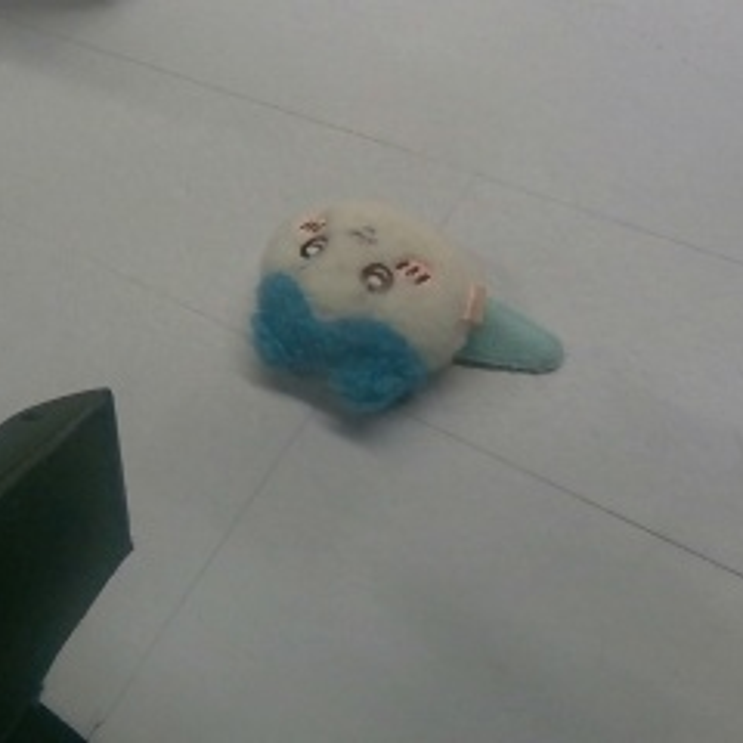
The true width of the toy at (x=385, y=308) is 7 centimetres.
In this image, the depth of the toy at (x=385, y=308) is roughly 17 centimetres.
